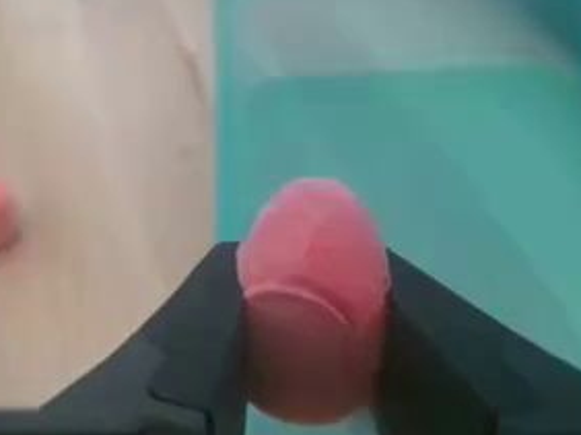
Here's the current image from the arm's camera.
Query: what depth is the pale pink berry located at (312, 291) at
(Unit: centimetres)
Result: Approximately 8.4 centimetres
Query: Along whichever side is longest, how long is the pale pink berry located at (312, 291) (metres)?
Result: Approximately 0.036 metres
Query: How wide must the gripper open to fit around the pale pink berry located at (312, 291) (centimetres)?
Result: Approximately 1.9 centimetres
